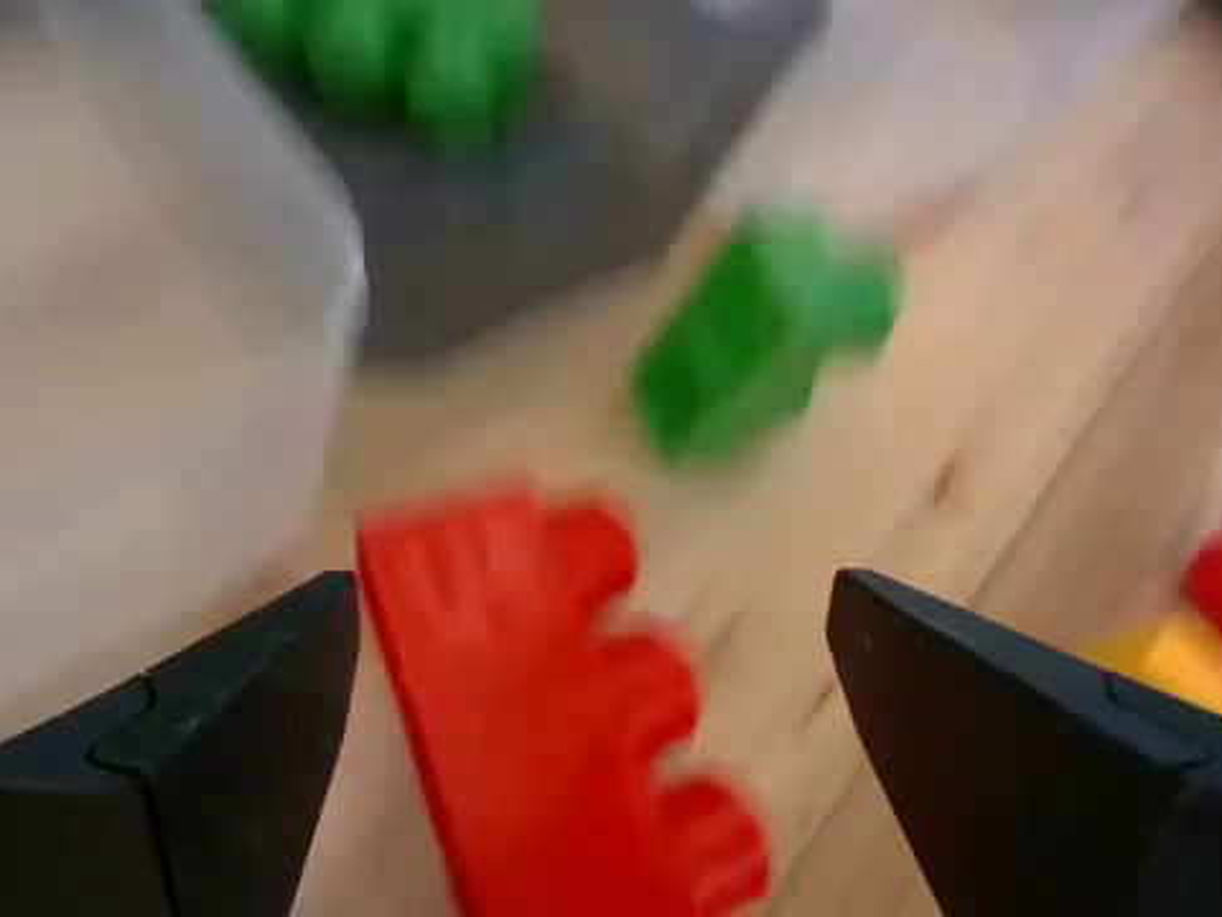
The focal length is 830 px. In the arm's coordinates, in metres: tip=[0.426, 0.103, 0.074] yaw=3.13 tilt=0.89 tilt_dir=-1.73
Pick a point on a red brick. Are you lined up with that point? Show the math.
Red brick: pixel (553, 701)
Where the gripper would land if it went straight down: (539, 706)
Offset right in the picture ≈ 0.003 m
Offset up in the picture ≈ 0.001 m
Picture right, in the arm's axes = (cos(yaw), sin(yaw)) = (cos(3.13), sin(3.13)) = (-1.000, 0.012)
Picture up, in the arm's axes = (-sin(yaw), cos(yaw)) = (-0.012, -1.000)
Move = offset right × picture right + offset up × picture up = 0.003 × (-1.000, 0.012) + 0.001 × (-0.012, -1.000) = (-0.003, -0.001) m
Target = tip + move = (0.426, 0.103) + (-0.003, -0.001) = (0.423, 0.102) m
Length of the move = √((-0.003)² + (-0.001)²) = 0.003 m
Lined up (within 0.02 m)? 0.003 < 0.02, so yes
